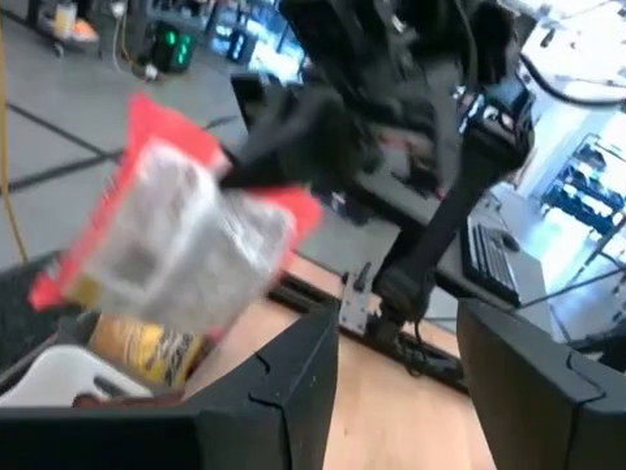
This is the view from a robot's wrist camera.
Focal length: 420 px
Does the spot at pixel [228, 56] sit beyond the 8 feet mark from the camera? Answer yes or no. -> Yes
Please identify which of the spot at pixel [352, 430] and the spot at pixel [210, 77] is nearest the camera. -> spot at pixel [352, 430]
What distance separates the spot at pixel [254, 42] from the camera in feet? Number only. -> 17
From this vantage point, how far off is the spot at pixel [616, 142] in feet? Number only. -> 15
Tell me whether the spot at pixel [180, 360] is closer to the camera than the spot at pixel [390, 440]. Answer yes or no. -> Yes
